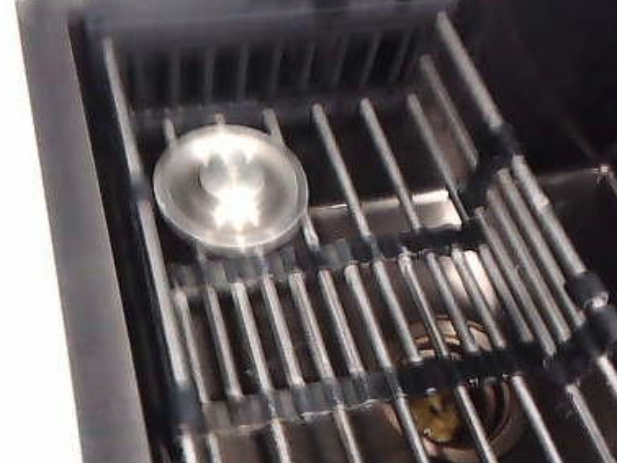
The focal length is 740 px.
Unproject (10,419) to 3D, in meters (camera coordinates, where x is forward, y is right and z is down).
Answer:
(0.261, -0.108, 0.068)

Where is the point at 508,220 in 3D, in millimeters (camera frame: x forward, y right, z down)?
(401, 105, -6)

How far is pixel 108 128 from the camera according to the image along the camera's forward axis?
38.0 centimetres

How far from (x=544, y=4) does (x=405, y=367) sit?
0.265 meters

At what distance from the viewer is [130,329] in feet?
1.040

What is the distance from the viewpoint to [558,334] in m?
0.370

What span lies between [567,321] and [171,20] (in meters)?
0.252

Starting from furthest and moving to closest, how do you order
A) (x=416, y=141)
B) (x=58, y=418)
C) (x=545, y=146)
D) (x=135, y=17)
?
(x=545, y=146)
(x=416, y=141)
(x=135, y=17)
(x=58, y=418)

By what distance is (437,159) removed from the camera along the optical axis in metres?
0.467

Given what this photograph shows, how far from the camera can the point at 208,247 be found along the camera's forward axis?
393 millimetres

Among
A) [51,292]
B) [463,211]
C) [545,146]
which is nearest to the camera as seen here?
[51,292]

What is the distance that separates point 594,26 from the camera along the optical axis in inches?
20.84

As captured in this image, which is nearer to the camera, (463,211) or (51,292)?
(51,292)

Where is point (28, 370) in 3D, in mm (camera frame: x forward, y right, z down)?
(274, -106, 53)

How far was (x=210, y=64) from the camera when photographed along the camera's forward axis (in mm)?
424

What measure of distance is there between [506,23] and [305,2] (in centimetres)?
15.3

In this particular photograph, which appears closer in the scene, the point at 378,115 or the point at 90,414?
the point at 90,414

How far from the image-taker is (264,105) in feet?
1.528

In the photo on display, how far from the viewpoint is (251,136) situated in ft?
1.439

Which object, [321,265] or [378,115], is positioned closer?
[321,265]

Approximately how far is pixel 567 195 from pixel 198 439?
1.497 feet

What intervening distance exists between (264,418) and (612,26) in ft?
1.221

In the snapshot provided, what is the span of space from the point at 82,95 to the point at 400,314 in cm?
20.3
